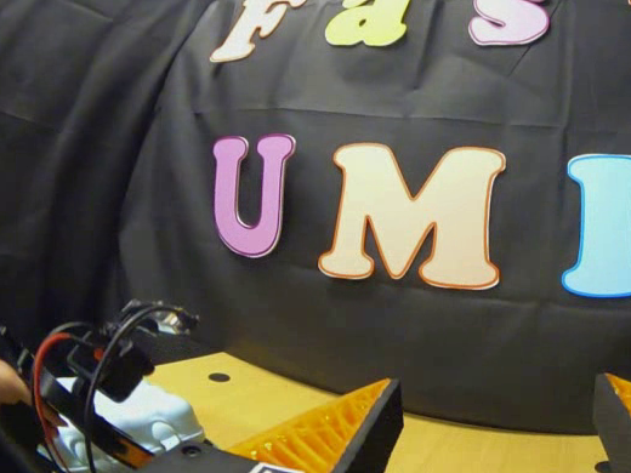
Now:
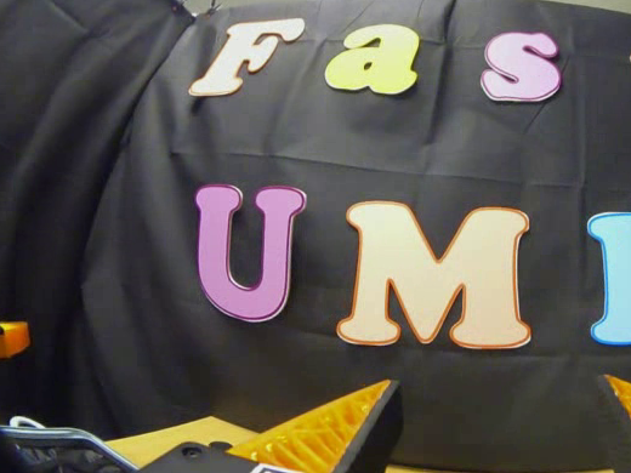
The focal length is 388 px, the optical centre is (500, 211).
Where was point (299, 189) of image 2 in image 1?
[290, 135]
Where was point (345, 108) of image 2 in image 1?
[340, 62]
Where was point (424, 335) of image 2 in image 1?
[395, 270]
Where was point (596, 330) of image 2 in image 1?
[568, 278]
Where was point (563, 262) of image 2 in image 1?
[538, 204]
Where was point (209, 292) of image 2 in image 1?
[221, 232]
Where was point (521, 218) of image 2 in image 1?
[497, 158]
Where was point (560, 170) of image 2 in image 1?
[542, 111]
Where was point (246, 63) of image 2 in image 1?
[258, 30]
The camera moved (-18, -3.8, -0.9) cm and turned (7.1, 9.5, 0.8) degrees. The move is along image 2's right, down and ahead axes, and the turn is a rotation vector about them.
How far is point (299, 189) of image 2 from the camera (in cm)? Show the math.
In image 1: (290, 135)
Lens distortion: too large to triangulate
Depth by eye ≈ 72.7 cm
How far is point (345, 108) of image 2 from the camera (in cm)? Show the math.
In image 1: (340, 62)
Lens distortion: too large to triangulate
Depth by eye ≈ 82.4 cm
